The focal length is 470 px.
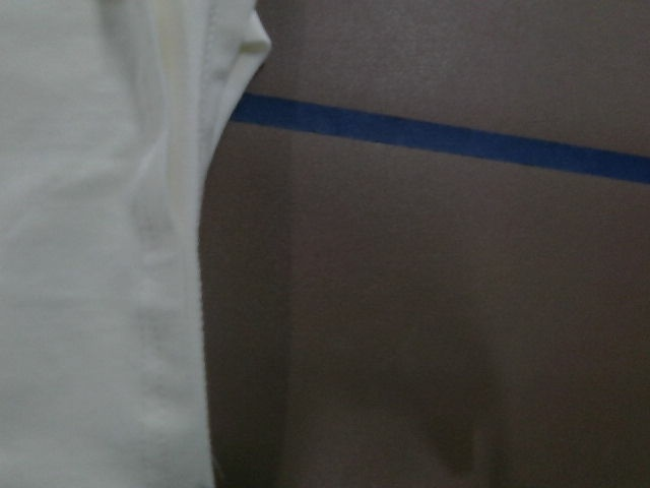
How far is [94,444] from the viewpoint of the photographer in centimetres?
14.4

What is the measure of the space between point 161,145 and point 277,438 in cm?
10.1

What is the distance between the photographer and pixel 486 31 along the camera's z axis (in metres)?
0.171

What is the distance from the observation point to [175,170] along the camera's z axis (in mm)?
142

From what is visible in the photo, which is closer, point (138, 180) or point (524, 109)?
point (138, 180)

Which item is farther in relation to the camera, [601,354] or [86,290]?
[601,354]

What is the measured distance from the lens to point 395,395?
16.1 centimetres

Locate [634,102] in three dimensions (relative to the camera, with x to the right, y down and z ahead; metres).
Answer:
(0.118, -0.054, 0.179)

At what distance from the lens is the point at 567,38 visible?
17.5 cm

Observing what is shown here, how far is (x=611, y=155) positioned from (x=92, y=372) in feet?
0.643

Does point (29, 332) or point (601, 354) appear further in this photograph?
point (601, 354)

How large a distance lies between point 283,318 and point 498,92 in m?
0.112

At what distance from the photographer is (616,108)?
0.177 metres

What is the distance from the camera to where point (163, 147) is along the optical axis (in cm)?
14.3

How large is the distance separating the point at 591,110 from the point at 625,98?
1.5 centimetres

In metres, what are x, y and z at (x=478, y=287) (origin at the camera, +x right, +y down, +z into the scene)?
(0.054, 0.016, 0.167)

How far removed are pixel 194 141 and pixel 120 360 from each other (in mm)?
71

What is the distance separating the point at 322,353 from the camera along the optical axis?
15.8cm

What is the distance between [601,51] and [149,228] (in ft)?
0.576

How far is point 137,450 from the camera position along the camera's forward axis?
145 millimetres

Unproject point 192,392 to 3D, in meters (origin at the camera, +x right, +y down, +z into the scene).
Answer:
(-0.041, 0.046, 0.144)
